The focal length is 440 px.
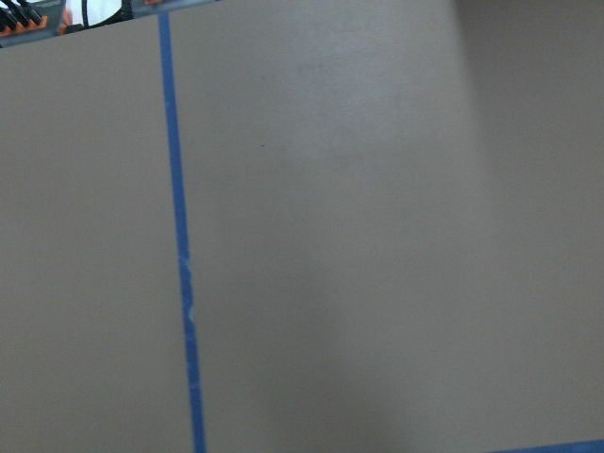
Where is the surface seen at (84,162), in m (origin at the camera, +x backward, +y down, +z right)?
(-0.379, -0.054, -0.190)

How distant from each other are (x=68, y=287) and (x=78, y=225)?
0.053 meters

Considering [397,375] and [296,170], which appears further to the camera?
[296,170]

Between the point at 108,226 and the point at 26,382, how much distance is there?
0.475 ft

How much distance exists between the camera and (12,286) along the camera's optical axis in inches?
14.65

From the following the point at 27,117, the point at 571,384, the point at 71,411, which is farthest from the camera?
the point at 27,117

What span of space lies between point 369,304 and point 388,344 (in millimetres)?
34

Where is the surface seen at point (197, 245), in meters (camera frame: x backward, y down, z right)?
(-0.360, 0.017, -0.087)

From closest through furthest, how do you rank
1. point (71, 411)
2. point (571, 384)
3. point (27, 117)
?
point (571, 384)
point (71, 411)
point (27, 117)

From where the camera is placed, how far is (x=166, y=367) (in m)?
0.350

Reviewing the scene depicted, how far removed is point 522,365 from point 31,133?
45.0 cm

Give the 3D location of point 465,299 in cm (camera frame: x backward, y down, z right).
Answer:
(-33.4, 5.7, 12.4)

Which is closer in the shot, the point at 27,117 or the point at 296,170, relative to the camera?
the point at 296,170

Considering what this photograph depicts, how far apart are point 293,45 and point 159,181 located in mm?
162

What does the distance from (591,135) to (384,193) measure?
6.54 inches

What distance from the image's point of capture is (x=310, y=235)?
13.83 inches

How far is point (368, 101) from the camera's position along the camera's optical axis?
14.20 inches

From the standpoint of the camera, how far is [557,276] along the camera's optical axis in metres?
0.329

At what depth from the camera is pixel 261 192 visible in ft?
1.181

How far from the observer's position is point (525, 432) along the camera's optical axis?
0.318 metres

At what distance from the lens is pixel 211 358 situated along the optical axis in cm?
34.7

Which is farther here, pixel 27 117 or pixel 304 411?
pixel 27 117

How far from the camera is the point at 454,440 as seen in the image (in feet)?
1.058
